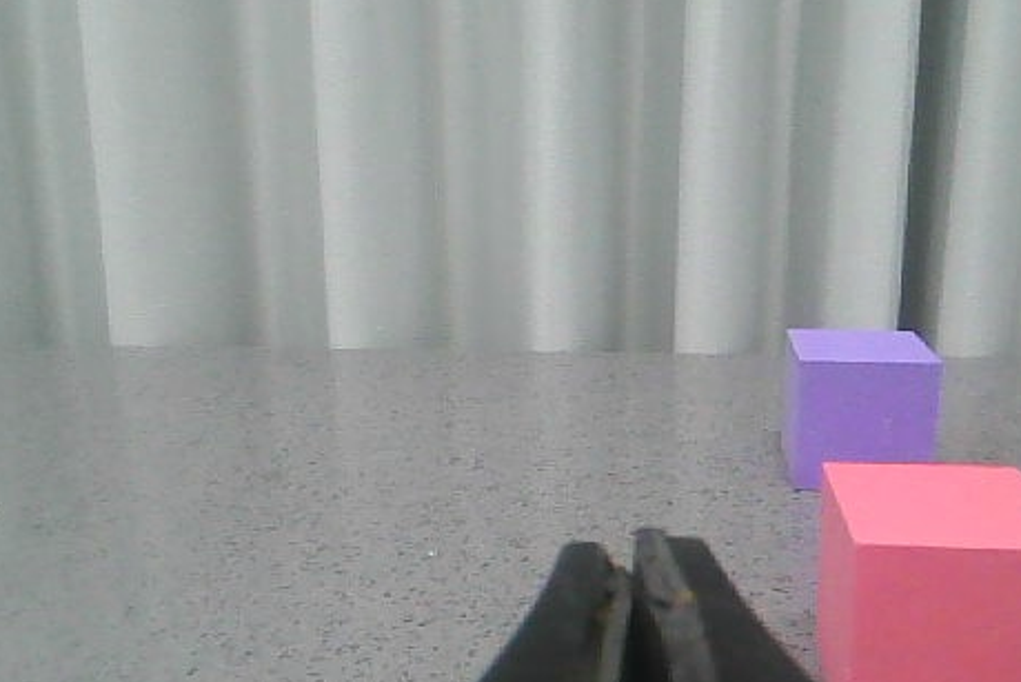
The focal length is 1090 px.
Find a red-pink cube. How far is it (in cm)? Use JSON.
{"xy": [953, 574], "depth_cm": 27.8}
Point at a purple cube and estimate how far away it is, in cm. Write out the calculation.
Pixel: (864, 389)
Edge pixels: (786, 408), (937, 408)
Apparent size = 937 − 786 = 151 px
Actual size ≈ 6.4 cm
Distance = focal length × actual size / apparent size = 1090 × 6.4 / 151 = 46.2 cm
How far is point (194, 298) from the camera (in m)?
0.726
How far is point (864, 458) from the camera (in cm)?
47.5
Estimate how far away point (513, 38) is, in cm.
67.9
